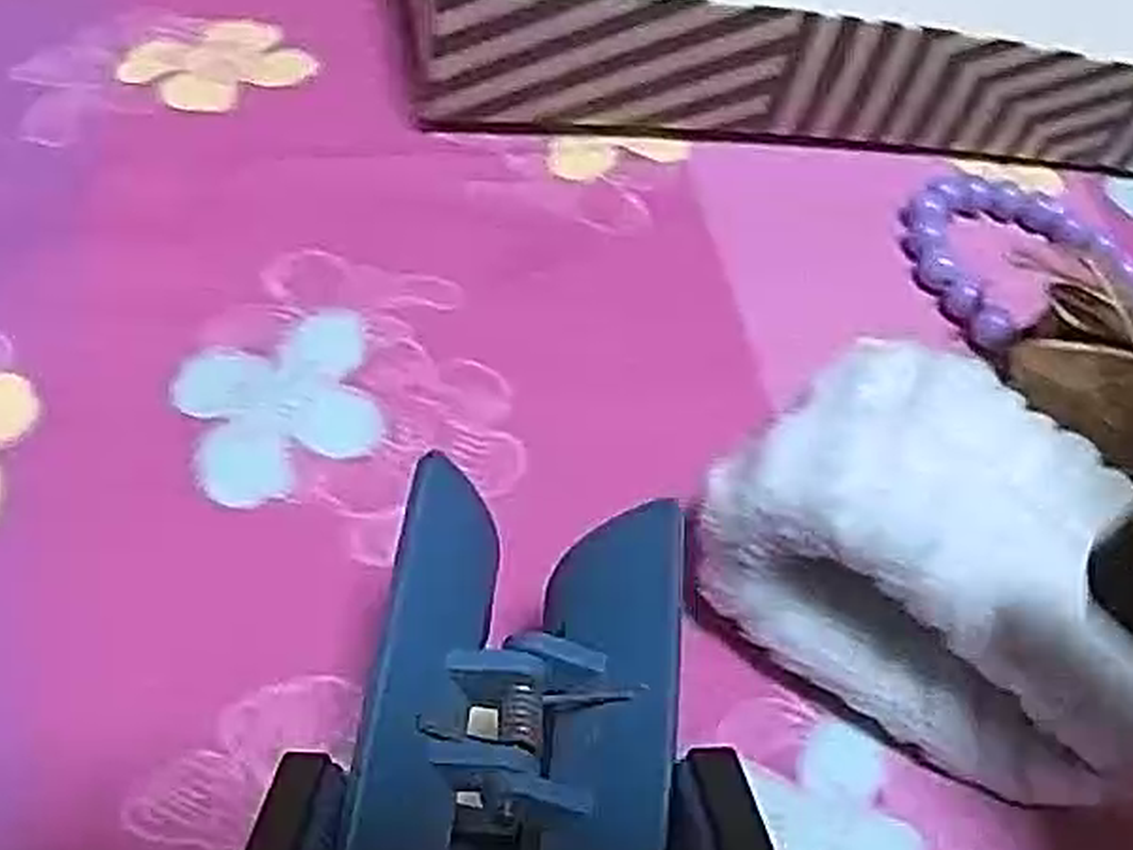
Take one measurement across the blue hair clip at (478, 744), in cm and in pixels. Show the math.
Real size ≈ 3.5 cm
Edge pixels: (358, 737), (676, 757)
Apparent size = √((676 − 358)² + (757 − 737)²) = 319 px
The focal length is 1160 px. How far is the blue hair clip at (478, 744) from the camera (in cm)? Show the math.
Distance = focal length × real size / apparent size = 1160 × 3.5 / 319 = 12.7 cm
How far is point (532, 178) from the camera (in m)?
0.242
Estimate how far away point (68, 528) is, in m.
0.179
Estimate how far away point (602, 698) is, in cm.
13.2
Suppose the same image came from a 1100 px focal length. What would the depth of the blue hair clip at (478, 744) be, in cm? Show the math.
Distance = focal length × real size / apparent size = 1100 × 3.5 / 319 = 12.1 cm
